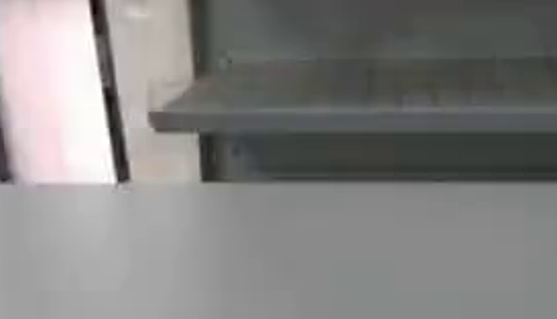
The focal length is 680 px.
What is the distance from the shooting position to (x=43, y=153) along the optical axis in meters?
1.93

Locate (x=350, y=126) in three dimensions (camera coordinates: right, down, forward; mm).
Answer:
(119, -51, 1091)

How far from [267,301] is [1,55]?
1.69 meters

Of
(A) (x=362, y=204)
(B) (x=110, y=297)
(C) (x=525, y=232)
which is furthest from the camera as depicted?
(A) (x=362, y=204)

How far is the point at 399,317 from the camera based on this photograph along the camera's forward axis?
358mm

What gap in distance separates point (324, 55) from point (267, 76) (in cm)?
16.3

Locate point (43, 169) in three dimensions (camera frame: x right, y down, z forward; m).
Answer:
(-0.649, 0.033, 1.943)

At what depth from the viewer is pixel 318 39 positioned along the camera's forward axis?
56.80 inches

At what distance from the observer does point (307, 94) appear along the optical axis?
3.922ft

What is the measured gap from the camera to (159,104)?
1.18 metres

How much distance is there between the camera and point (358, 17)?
141.3 centimetres

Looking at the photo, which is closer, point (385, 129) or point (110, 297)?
point (110, 297)

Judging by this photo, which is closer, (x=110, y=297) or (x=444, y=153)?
(x=110, y=297)

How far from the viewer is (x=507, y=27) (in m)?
1.36

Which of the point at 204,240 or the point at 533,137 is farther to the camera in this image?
the point at 533,137

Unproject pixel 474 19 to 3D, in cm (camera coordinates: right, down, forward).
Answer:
(40.1, -28.3, 136.9)

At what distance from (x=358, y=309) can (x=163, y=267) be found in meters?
0.14

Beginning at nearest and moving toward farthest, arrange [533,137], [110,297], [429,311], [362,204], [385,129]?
1. [429,311]
2. [110,297]
3. [362,204]
4. [385,129]
5. [533,137]

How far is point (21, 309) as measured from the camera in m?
0.40

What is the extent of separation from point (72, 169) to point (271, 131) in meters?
0.98

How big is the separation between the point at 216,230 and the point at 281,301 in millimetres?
121

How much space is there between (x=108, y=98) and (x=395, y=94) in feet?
1.53

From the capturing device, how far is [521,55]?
4.499ft
